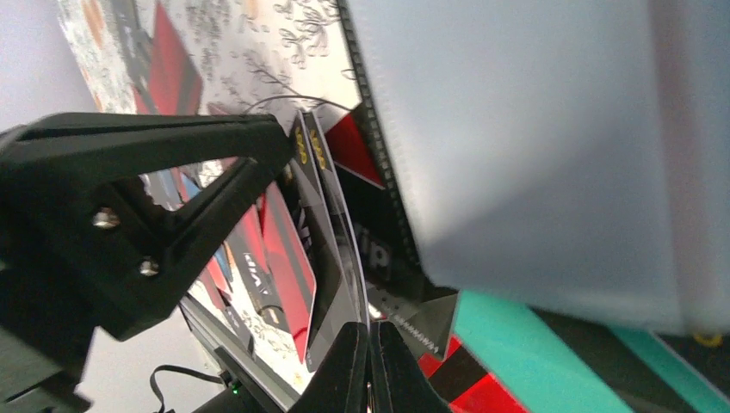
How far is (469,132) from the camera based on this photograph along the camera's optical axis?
0.233 ft

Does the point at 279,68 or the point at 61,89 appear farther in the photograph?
the point at 61,89

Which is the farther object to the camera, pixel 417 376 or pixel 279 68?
pixel 279 68

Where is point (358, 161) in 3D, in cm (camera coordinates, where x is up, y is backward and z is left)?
(1.6, -12.0, 0.3)

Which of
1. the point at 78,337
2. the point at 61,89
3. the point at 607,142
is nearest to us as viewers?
the point at 607,142

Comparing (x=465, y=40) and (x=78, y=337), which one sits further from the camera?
(x=78, y=337)

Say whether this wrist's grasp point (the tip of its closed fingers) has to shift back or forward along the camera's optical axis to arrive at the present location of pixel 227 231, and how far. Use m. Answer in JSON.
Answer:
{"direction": "forward", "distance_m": 0.041}

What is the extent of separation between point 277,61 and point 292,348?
195 millimetres

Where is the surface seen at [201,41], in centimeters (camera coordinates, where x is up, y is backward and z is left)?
(8.3, -18.1, 8.2)

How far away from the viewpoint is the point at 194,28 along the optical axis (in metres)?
0.181

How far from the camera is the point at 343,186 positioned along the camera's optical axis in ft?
0.423

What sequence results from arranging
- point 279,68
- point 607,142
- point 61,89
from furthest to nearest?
1. point 61,89
2. point 279,68
3. point 607,142

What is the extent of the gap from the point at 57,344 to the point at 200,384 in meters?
0.679

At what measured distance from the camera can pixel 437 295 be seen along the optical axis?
0.114 m

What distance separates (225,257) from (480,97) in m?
0.268

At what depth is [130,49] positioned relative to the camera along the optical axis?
0.274m

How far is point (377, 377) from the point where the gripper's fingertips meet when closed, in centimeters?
2.4

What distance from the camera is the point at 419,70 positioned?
75mm

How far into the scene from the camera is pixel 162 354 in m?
0.631

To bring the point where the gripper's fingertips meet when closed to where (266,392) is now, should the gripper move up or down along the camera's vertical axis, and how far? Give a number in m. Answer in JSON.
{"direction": "down", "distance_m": 0.150}

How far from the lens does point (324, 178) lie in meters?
0.130

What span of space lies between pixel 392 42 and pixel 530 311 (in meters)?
0.071

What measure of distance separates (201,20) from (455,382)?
0.189 m

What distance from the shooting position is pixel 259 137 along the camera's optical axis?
0.430 ft

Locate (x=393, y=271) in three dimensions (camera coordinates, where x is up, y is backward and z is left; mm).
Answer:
(-21, -124, -9)

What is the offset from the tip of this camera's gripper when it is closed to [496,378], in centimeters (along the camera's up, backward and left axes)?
(-1.6, -1.5, -3.7)

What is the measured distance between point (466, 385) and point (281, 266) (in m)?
0.113
